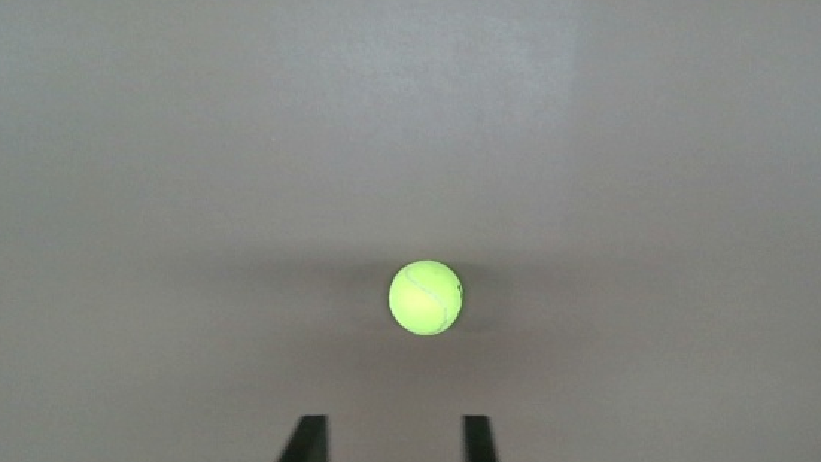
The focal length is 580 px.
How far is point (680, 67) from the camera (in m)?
0.511
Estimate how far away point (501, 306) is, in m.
0.552
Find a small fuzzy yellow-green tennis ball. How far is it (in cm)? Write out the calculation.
Pixel: (426, 295)
Edges: (389, 298), (462, 298)
Apparent size = 462 − 389 = 73 px
True size ≈ 6.0 cm
Depth = focal length × true size ÷ apparent size = 580 × 6.0 ÷ 73 = 47.7 cm
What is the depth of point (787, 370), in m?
0.560
